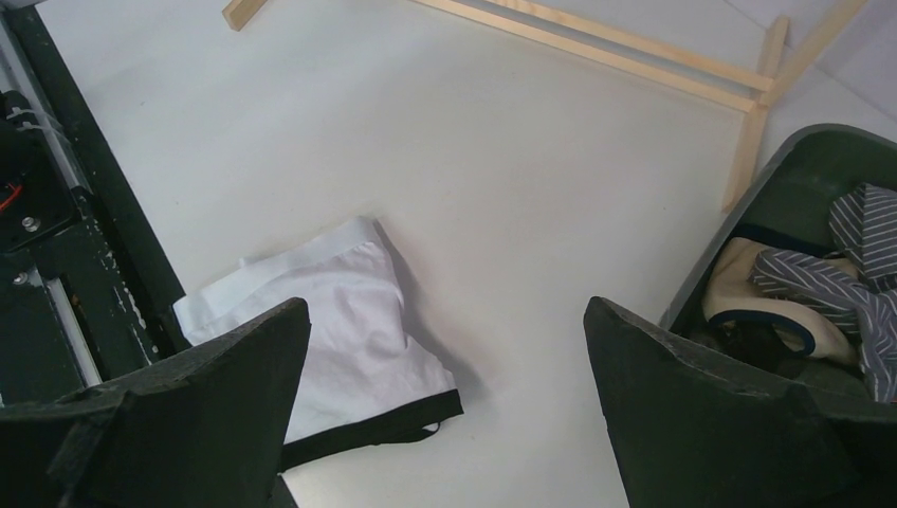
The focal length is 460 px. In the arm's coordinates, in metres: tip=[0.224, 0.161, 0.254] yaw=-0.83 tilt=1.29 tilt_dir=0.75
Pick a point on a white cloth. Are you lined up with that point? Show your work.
White cloth: pixel (371, 373)
Where the gripper would land if lowered vertically: (463, 391)
Offset right in the image ~ -0.065 m
Offset up in the image ~ 0.008 m
Image right, in the arm's axes = (cos(yaw), sin(yaw)) = (cos(-0.83), sin(-0.83)) = (0.675, -0.738)
Image up, in the arm's axes = (-sin(yaw), cos(yaw)) = (0.738, 0.675)
Move = offset right * image right + offset up * image up = -0.065 * (0.675, -0.738) + 0.008 * (0.738, 0.675) = (-0.038, 0.053) m
New position = tip + move = (0.224, 0.161) + (-0.038, 0.053) = (0.186, 0.214) m
Distance to move = sqrt((-0.038)**2 + 0.053**2) = 0.065 m
Lined up (within 0.02 m)? 0.065 >= 0.02, so no
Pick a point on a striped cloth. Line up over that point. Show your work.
Striped cloth: pixel (792, 275)
Where the gripper would land if lowered vertically: (463, 391)
Offset right in the image ~ 0.254 m
Offset up in the image ~ 0.075 m
Image right, in the arm's axes = (cos(yaw), sin(yaw)) = (cos(-0.83), sin(-0.83)) = (0.675, -0.738)
Image up, in the arm's axes = (-sin(yaw), cos(yaw)) = (0.738, 0.675)
Move = offset right * image right + offset up * image up = 0.254 * (0.675, -0.738) + 0.075 * (0.738, 0.675) = (0.227, -0.137) m
New position = tip + move = (0.224, 0.161) + (0.227, -0.137) = (0.451, 0.024) m
Distance to move = sqrt(0.227**2 + (-0.137)**2) = 0.265 m
Lined up to begin with (within 0.02 m)? 0.265 >= 0.02, so no
